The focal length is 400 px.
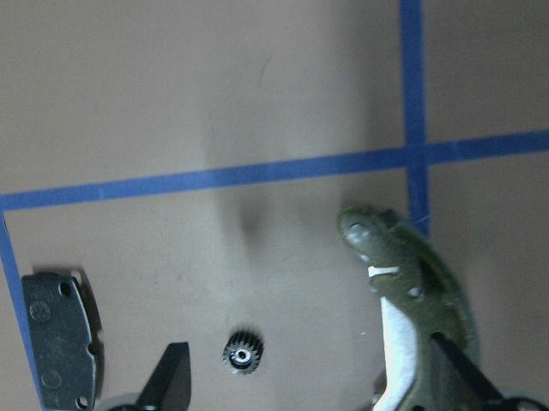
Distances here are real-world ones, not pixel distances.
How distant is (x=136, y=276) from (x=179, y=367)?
0.113 metres

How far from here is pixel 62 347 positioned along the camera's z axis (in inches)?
9.33

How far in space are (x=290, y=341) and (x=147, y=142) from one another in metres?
0.136

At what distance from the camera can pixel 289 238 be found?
0.701 ft

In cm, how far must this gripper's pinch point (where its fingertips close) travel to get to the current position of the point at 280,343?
7.2

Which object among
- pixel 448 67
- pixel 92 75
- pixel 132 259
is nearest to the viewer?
pixel 448 67

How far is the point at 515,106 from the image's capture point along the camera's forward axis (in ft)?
0.606

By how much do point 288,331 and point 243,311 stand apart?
0.028 metres

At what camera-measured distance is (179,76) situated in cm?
20.3

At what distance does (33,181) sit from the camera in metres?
0.227

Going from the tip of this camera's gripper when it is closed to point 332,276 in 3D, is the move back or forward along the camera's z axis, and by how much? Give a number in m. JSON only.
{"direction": "forward", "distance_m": 0.055}

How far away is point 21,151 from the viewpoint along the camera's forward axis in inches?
8.83

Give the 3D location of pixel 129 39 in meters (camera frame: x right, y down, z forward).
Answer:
(-0.075, -0.085, 0.202)

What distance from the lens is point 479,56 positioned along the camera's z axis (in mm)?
182

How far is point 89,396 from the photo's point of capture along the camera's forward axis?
9.58 inches

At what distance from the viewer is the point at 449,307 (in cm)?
18.3

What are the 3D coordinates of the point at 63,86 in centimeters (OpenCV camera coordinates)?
(-11.4, -6.5, 21.3)

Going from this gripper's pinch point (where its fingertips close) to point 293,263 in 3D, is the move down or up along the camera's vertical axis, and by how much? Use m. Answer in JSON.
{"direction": "up", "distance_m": 0.027}

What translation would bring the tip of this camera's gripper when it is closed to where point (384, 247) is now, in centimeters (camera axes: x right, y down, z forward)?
(3.8, -3.8, 2.7)

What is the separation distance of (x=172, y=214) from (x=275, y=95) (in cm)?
8.5

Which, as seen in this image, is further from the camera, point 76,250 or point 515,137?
point 76,250

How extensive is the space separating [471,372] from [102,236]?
19.5cm

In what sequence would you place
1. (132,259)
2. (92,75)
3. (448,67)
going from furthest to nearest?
1. (132,259)
2. (92,75)
3. (448,67)

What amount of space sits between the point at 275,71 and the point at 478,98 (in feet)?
0.318

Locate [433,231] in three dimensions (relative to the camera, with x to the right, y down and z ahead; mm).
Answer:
(80, 12, 203)

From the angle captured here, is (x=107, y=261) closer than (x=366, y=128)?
No
